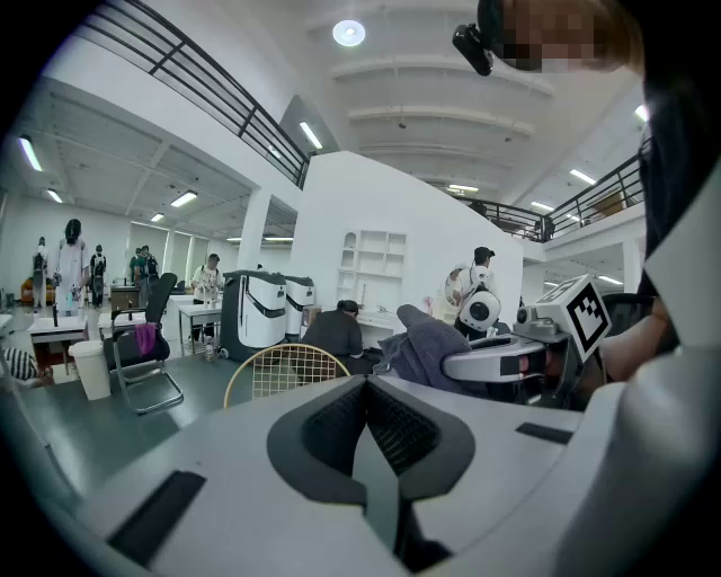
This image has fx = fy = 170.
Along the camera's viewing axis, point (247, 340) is 1.61 meters out.
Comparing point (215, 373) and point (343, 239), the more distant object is point (343, 239).
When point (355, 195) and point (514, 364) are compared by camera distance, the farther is point (355, 195).
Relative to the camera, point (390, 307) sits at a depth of 2.47 meters.
